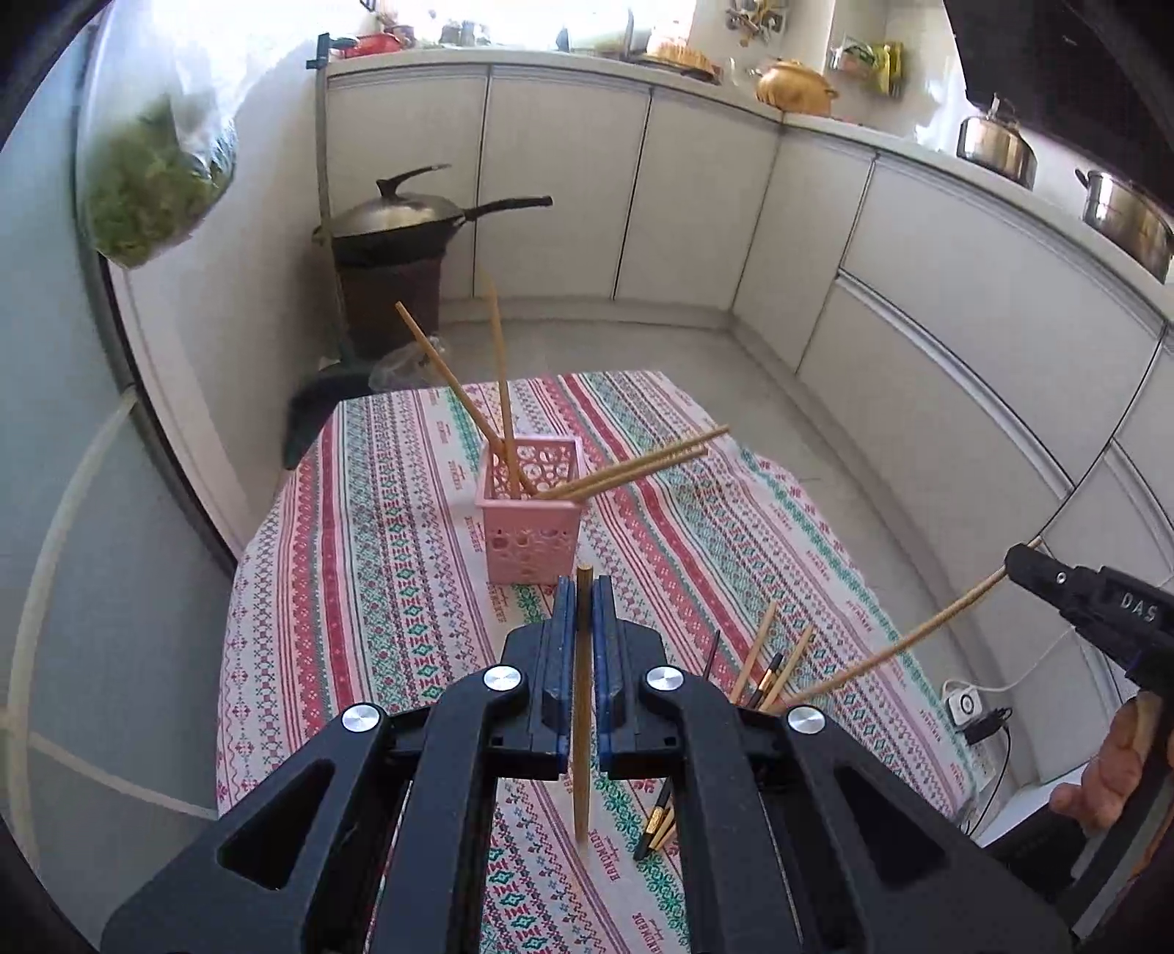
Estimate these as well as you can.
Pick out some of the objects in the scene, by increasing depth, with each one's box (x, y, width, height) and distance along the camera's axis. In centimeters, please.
1. pink plastic basket: [475, 435, 110, 150], 33.0 cm
2. black wok: [332, 165, 221, 102], 69.1 cm

